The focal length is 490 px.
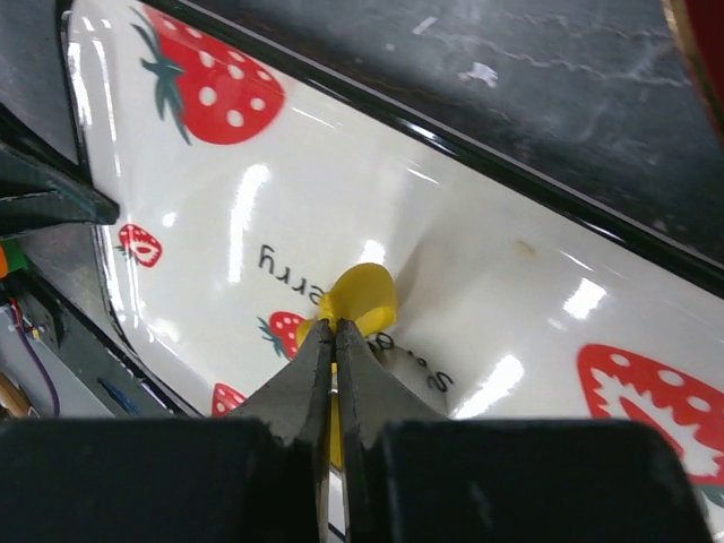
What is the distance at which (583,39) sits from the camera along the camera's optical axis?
0.126 m

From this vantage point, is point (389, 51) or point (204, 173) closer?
point (389, 51)

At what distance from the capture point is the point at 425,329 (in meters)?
0.202

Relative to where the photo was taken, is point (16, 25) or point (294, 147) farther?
point (16, 25)

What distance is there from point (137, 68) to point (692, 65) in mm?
216

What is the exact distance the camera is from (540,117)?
0.461ft

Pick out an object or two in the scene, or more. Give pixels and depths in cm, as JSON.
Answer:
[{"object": "dough", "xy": [367, 296], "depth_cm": 15.4}]

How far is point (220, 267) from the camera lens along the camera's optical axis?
0.265m

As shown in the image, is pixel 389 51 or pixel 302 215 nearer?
pixel 389 51

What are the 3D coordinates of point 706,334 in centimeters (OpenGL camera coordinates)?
(9.8, -1.8, -14.3)

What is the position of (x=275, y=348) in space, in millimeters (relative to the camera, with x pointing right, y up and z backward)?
(-49, -43, -272)

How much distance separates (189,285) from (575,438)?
28.4 centimetres

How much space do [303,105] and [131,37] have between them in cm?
9.7

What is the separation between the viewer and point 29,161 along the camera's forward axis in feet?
0.787

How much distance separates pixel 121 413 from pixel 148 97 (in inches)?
14.40

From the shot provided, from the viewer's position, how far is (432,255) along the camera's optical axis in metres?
0.183

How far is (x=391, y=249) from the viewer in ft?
0.633

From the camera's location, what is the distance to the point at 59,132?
0.301m
